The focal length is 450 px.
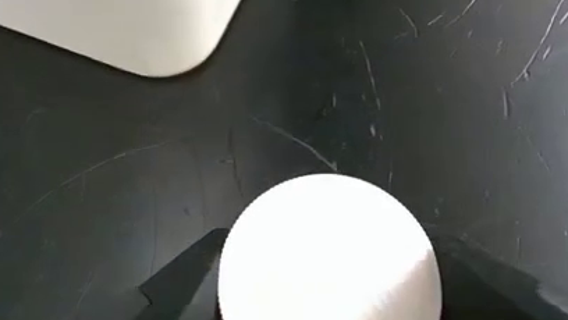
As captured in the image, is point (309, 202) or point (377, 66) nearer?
point (309, 202)

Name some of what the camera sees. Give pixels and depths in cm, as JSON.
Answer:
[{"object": "bottle", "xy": [329, 291], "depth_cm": 9.5}]

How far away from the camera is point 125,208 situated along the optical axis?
0.178 metres

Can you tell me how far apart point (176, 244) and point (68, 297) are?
0.138ft

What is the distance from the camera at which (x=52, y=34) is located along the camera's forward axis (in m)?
0.198

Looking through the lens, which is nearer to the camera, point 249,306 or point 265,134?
point 249,306

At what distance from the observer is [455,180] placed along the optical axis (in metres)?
0.190

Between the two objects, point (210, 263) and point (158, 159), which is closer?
point (210, 263)

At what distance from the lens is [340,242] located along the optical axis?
3.88 inches

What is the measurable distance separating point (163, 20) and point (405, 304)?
13.6 centimetres

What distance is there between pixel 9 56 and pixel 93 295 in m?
0.117

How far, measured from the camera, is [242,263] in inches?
3.74

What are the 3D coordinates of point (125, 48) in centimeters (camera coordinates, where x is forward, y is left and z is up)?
(19.1, 6.6, 4.7)

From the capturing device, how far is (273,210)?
100mm

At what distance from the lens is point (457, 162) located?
0.193 metres

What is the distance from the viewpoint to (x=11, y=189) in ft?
0.585

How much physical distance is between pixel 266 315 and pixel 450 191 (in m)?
0.121

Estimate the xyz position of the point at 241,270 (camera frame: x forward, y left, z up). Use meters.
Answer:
(0.094, 0.009, -0.023)
